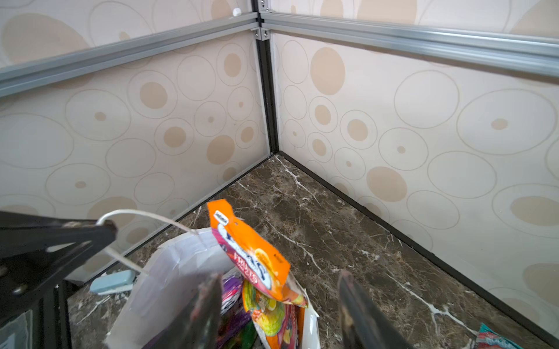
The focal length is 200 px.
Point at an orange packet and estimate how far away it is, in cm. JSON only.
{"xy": [257, 258], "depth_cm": 18.6}
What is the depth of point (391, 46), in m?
0.333
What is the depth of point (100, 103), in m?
0.406
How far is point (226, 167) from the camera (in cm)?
72.7
